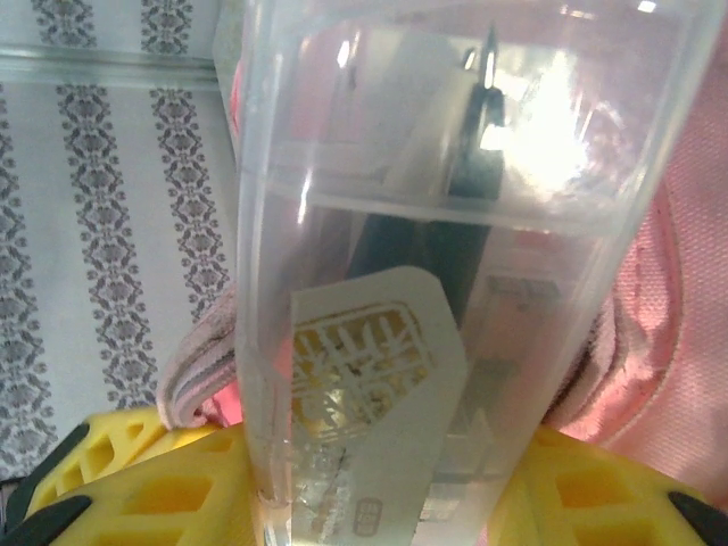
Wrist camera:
the case seen at (432, 228) depth estimate (centimetres): 5.7
distant one of point (52, 116), point (281, 490): point (52, 116)
depth excess of point (206, 223) over point (81, 488) (centimetres): 68.2
point (304, 96) depth (from camera) (centimetres): 5.6
point (490, 101) z distance from camera (centimetres): 5.3
camera-to-point (146, 512) distance (centimetres): 6.2
d(point (146, 512), the case seen at (432, 228)) (centimetres): 5.6
